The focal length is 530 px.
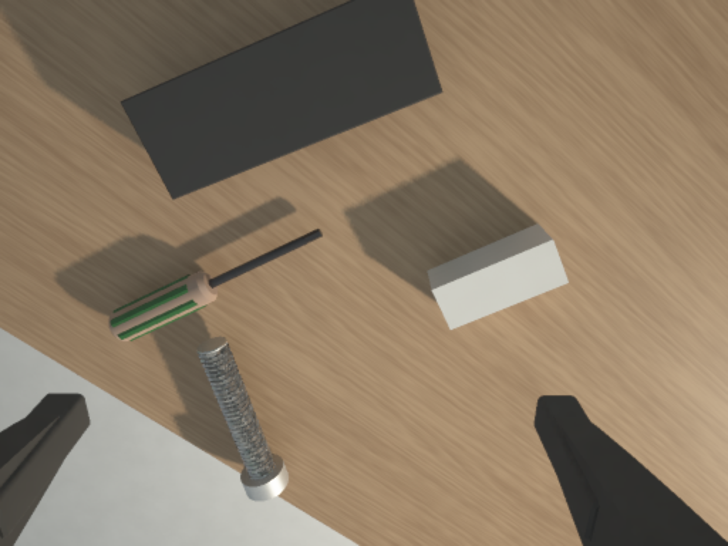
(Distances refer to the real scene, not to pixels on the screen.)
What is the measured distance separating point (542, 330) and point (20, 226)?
328 mm

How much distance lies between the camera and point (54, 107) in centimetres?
29.0

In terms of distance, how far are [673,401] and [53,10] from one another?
43.9 cm

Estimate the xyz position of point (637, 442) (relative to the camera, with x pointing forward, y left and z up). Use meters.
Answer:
(0.370, -0.192, -0.119)

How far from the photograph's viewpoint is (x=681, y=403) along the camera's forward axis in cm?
35.7

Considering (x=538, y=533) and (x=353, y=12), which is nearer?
(x=353, y=12)

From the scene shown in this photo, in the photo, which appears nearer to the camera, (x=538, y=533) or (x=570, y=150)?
(x=570, y=150)

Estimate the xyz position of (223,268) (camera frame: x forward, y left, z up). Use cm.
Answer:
(32.5, 8.6, 0.3)

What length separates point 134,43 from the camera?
277 mm

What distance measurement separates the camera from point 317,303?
0.333m

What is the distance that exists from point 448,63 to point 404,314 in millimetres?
150

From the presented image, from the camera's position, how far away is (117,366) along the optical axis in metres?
0.355

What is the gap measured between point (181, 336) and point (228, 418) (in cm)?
6.2

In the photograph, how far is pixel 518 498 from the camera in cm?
39.2

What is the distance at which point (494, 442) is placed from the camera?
1.223 feet

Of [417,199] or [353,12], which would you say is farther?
[417,199]

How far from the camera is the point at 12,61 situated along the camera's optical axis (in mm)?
282

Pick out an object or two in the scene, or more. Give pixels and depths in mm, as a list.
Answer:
- screwdriver (186, 295): 310 mm
- bolt (242, 423): 341 mm
- block (285, 93): 248 mm
